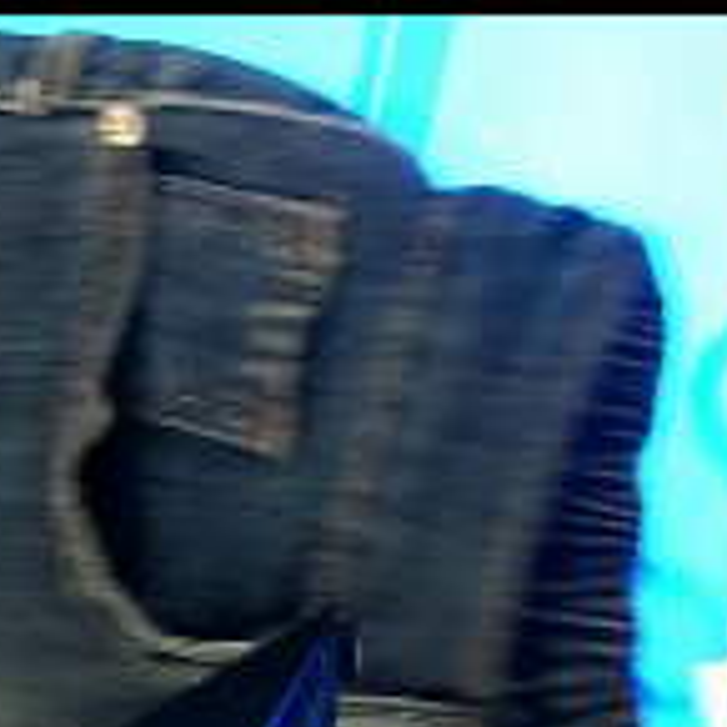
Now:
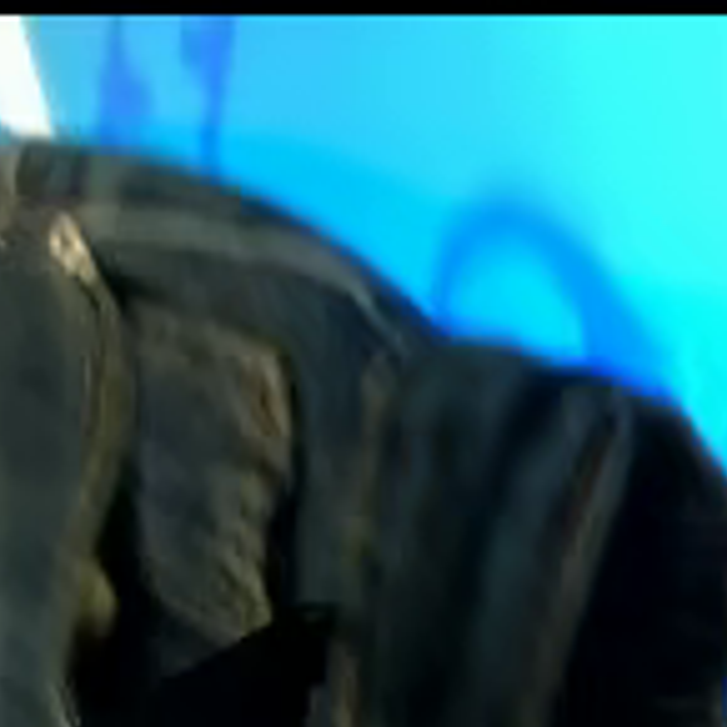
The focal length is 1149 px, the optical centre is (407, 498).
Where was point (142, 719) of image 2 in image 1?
on the gripper
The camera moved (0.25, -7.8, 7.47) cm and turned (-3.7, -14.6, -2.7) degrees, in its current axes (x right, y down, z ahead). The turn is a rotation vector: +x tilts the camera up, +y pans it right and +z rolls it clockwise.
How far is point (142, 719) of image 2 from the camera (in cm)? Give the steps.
In image 1: it moves with the camera, so can't triangulate
Depth ≈ 12.3 cm
